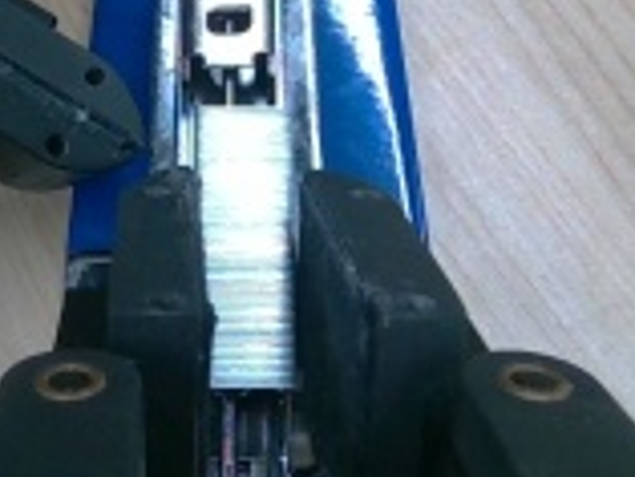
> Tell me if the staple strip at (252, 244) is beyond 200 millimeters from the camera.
nope
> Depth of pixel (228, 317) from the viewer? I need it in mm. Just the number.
95
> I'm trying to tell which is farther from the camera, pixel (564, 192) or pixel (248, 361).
pixel (564, 192)
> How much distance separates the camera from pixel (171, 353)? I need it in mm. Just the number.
75
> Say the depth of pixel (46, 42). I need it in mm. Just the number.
115
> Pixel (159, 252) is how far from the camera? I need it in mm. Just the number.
82
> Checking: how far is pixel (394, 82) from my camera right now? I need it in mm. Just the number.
144
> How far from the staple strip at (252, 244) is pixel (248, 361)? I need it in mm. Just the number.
13
